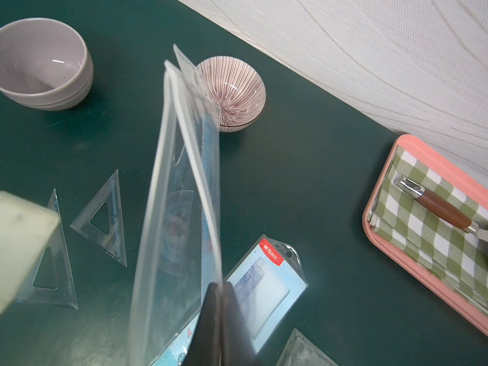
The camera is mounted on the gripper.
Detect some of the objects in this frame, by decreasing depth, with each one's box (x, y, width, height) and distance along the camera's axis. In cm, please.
striped bowl: [197, 56, 69, 76], 34.0 cm
blue stationery package: [152, 235, 156, 131], 27.5 cm

